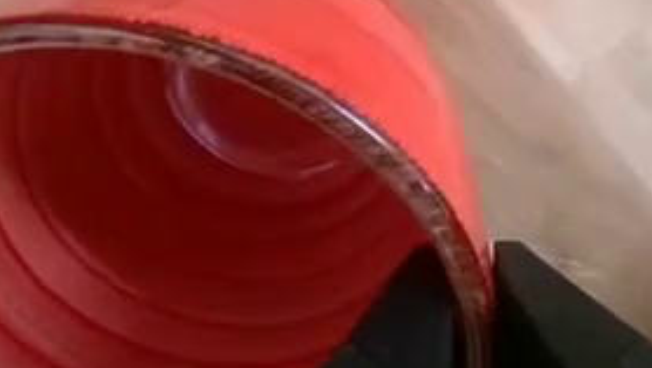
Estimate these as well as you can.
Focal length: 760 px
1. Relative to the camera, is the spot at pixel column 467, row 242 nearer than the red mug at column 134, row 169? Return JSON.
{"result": true}
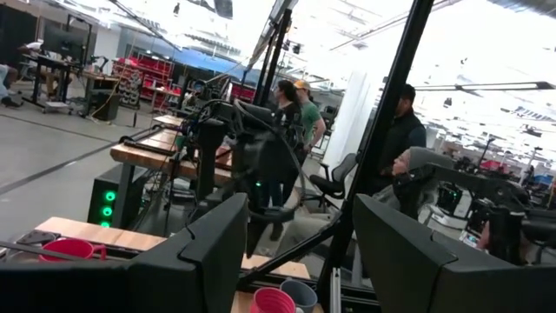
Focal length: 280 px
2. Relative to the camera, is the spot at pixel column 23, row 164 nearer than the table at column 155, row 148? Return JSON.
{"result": false}
